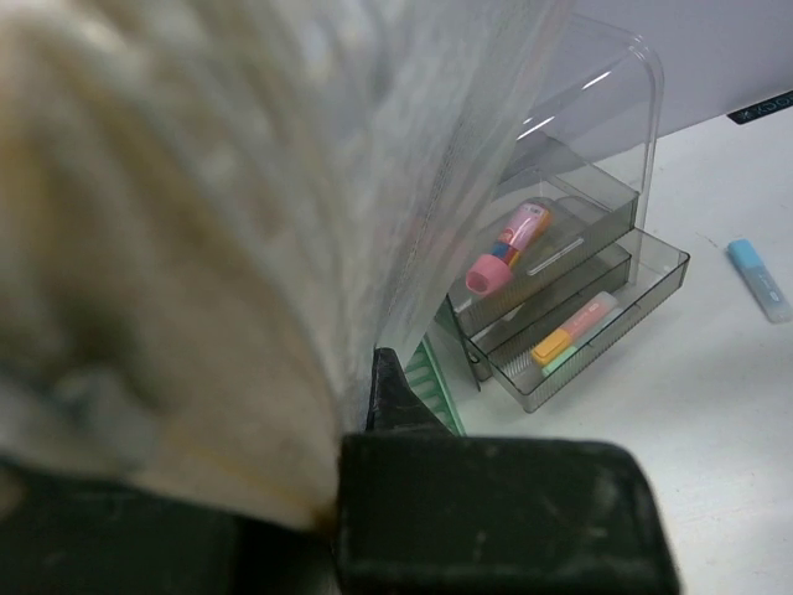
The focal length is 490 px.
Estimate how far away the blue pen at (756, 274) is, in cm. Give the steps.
True size ~ 11.3 cm
Opposite edges: (735, 241), (785, 321)
Apparent size = sqrt((785 - 735)**2 + (321 - 241)**2) = 94 px
Distance from the camera = focal length * true size / apparent size = 490 * 11.3 / 94 = 58.9 cm
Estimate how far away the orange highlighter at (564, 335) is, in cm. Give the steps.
True size ~ 11.8 cm
Opposite edges: (534, 360), (612, 296)
Apparent size = sqrt((612 - 534)**2 + (360 - 296)**2) = 101 px
Distance from the camera = focal length * true size / apparent size = 490 * 11.8 / 101 = 57.2 cm
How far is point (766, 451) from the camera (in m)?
0.477
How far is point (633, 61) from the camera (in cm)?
40.5
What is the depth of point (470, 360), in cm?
55.6
